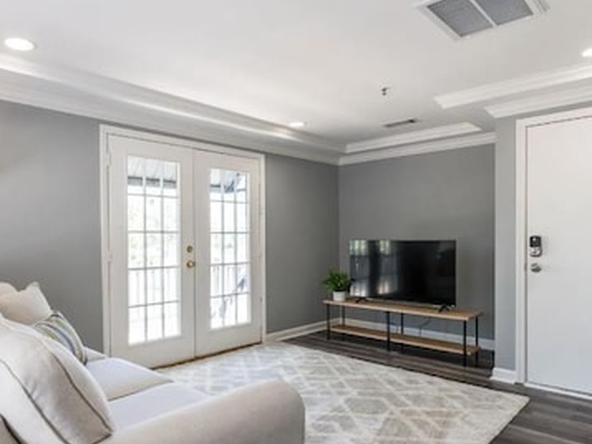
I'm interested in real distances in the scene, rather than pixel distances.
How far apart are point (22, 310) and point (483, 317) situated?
455 centimetres

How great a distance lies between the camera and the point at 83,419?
1.11m

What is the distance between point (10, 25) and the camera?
2.35m

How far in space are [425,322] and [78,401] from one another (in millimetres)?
4915

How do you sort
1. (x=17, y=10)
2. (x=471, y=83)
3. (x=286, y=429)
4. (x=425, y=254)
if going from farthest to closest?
(x=425, y=254) > (x=471, y=83) > (x=17, y=10) > (x=286, y=429)

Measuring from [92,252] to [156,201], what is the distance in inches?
31.1

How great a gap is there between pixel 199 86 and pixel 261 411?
2.71 metres

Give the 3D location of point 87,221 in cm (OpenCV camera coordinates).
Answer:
(-167, -1, 356)

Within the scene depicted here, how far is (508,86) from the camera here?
385cm

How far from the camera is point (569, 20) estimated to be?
2.77 metres

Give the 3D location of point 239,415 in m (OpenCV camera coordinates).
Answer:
(-0.18, 0.59, 1.40)

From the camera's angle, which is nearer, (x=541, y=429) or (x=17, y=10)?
(x=17, y=10)

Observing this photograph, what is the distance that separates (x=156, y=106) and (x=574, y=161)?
3194 mm

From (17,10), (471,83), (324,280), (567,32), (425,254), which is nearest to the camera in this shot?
(17,10)

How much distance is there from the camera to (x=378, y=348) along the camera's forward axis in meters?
5.11

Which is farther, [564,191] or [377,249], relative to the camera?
[377,249]

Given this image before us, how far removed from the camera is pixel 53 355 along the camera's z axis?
1131 millimetres

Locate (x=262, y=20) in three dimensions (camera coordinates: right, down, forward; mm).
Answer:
(-191, -1049, 2525)

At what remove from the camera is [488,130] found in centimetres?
520

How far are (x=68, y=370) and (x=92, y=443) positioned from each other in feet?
0.64

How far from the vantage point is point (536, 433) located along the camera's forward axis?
3103mm

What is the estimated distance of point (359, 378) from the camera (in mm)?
3997

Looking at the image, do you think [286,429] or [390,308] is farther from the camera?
[390,308]
